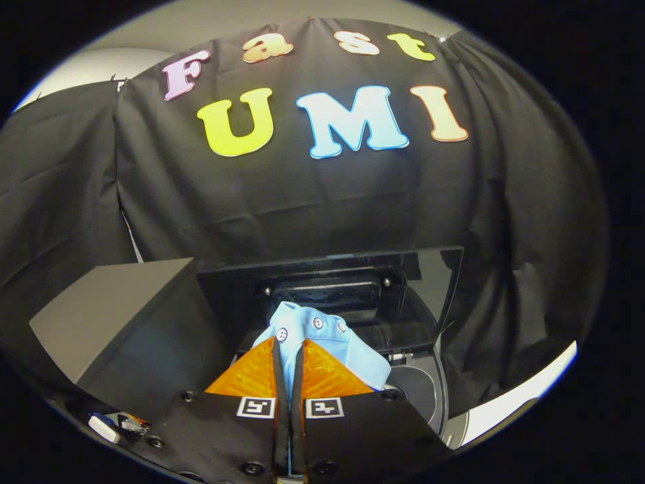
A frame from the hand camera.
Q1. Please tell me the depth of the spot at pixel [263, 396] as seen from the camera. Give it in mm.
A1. roughly 64 mm

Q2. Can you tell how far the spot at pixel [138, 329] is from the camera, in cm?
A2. roughly 17.5 cm

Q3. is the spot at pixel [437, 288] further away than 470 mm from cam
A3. no

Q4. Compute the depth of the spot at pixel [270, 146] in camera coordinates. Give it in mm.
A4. roughly 721 mm

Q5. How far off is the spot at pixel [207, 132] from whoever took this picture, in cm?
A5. roughly 69.5 cm

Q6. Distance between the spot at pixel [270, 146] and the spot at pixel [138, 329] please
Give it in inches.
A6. roughly 29.9 in

